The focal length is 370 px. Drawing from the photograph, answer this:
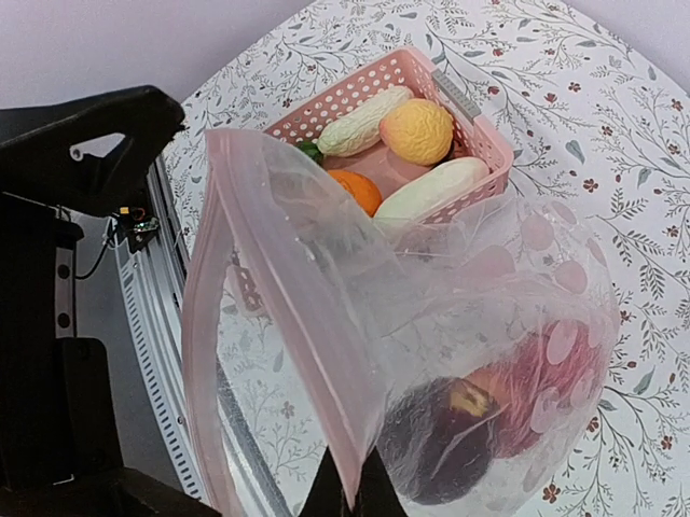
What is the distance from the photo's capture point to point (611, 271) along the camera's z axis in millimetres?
298

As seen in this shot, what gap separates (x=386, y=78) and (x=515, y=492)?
0.460 meters

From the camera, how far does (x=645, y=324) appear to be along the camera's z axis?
26.9 cm

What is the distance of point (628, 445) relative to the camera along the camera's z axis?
0.242 meters

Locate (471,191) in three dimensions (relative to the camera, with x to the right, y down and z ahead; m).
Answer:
(0.107, -0.056, 0.299)

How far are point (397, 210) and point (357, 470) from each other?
11.46 inches

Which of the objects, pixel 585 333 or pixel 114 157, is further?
pixel 585 333

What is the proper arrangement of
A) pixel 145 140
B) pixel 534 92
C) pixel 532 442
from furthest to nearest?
pixel 534 92, pixel 532 442, pixel 145 140

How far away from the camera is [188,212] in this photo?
54.1 cm

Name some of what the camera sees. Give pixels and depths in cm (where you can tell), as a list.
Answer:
- zip-top bag (323,291)
- yellow-orange fruit (416,129): 34.9 cm

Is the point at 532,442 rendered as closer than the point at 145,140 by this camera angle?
No

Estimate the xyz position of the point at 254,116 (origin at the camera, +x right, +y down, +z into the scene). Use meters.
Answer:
(-0.147, -0.224, 0.550)

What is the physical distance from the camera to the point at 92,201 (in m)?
0.111

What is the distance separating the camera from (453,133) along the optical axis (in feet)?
1.261

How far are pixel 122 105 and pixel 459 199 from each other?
27.9 cm

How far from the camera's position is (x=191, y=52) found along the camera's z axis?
0.629m

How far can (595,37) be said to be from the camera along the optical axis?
14.57 inches

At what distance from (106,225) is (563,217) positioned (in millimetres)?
770
